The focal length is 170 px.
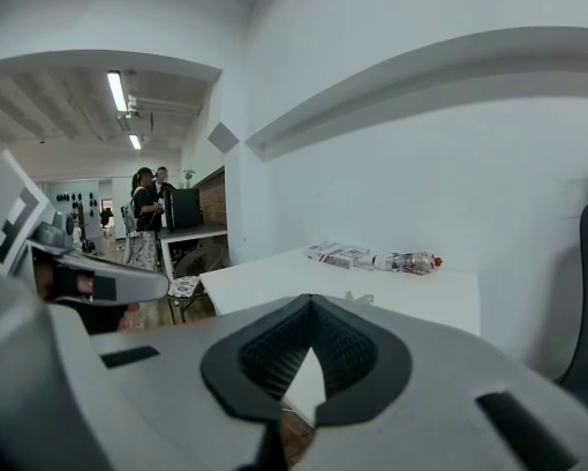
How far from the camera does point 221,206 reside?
8.116 feet

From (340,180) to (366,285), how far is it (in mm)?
504

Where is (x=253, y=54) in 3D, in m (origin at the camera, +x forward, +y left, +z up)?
(0.958, 0.377, 1.444)

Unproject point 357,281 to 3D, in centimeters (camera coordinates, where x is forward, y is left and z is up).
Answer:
(54.3, -20.6, -15.3)

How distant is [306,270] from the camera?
2.185ft

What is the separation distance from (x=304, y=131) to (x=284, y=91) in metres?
0.25

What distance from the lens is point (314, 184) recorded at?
3.023ft

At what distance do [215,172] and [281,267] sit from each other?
6.327 feet

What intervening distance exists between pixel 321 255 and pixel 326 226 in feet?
0.71

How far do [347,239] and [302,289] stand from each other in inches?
15.64

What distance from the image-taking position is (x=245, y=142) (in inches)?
46.97

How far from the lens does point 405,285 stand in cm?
46.3

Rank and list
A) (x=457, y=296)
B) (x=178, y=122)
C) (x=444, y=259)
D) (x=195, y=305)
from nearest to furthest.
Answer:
(x=457, y=296) → (x=444, y=259) → (x=195, y=305) → (x=178, y=122)

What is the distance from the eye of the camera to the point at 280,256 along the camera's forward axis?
2.797ft

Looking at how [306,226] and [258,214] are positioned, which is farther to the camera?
[258,214]

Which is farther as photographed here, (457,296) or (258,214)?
(258,214)

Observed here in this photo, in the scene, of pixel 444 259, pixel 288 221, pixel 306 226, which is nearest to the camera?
pixel 444 259

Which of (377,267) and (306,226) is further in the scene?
(306,226)

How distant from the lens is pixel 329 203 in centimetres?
86.7

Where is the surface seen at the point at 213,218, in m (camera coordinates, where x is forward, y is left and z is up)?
(2.866, 1.381, 0.263)

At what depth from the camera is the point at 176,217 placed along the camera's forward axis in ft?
6.58

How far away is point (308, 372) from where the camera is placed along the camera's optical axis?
24.7 cm

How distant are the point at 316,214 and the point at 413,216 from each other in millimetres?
509
